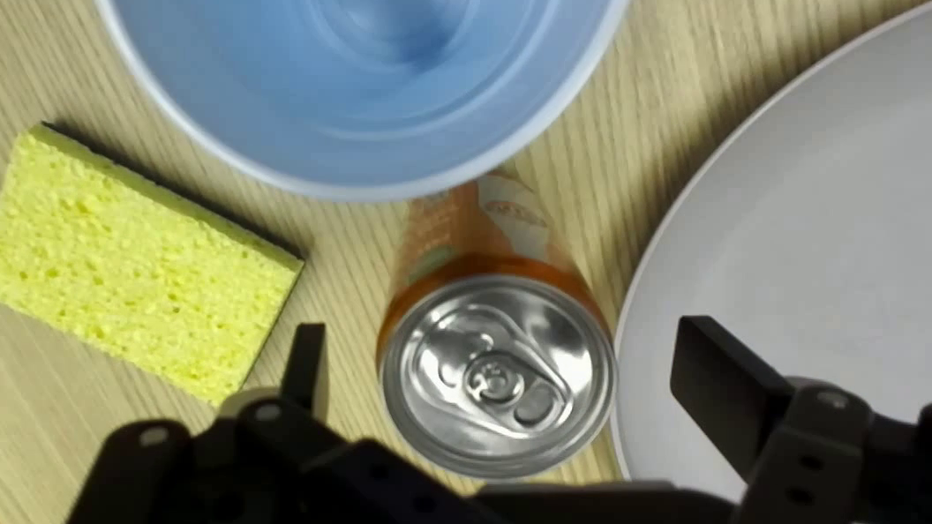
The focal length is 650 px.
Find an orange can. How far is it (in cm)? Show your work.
Location: (498, 369)
Edge pixels: (380, 371), (590, 293)
Span in pixels = √((590 − 380)² + (371 − 293)²) = 224 px
Physical span ≈ 5.1 cm
Depth = focal length × physical span / span in pixels = 650 × 5.1 / 224 = 14.8 cm
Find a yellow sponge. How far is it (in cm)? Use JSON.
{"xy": [113, 260], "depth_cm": 24.1}
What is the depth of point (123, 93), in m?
0.241
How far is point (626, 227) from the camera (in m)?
0.240
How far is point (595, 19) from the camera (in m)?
0.118
